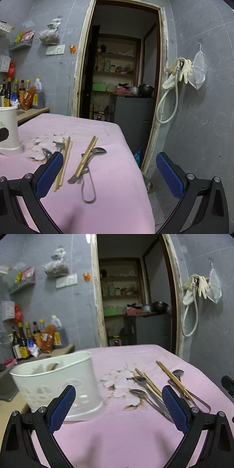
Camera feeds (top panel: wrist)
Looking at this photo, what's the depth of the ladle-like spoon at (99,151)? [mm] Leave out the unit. 289
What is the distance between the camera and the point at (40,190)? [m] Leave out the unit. 0.051
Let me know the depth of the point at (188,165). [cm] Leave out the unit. 57.6
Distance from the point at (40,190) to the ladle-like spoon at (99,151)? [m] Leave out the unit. 0.242
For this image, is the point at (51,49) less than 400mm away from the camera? nope
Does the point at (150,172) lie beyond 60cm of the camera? yep
